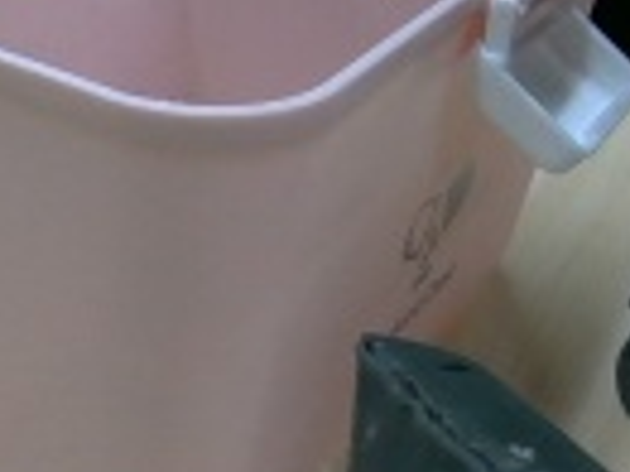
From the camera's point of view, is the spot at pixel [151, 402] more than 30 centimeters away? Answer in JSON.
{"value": false}
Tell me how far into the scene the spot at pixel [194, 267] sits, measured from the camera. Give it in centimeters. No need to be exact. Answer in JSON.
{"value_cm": 18}
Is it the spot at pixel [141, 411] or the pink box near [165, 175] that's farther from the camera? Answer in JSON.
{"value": "spot at pixel [141, 411]"}
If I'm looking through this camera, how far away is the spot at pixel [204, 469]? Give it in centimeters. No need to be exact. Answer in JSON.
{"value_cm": 21}
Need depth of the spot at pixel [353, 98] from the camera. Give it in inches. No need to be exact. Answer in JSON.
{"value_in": 7}
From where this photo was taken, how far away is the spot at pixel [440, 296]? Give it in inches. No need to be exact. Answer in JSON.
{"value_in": 12}
